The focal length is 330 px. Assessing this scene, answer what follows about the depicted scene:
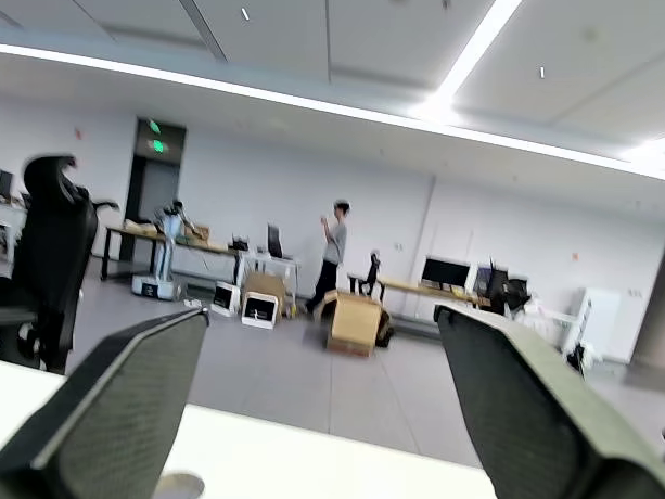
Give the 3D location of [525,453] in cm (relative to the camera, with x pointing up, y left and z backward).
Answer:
(-3.9, -3.7, -6.0)

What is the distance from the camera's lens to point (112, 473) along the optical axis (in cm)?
5.4

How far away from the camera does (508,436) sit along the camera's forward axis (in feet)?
0.213

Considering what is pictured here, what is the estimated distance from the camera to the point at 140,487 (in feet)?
0.201

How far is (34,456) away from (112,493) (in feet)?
0.062

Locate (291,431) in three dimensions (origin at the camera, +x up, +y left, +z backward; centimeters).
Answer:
(-23.1, 5.2, -40.2)

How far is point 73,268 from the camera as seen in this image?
3.128 feet

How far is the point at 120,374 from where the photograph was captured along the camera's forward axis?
58 millimetres

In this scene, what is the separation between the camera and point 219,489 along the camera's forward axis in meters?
0.294

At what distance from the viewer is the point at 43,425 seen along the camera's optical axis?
0.047 meters

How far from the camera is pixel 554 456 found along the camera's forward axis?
54 mm

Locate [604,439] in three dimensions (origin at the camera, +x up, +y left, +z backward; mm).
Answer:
(-29, -42, -48)

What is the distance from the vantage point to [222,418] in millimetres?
402
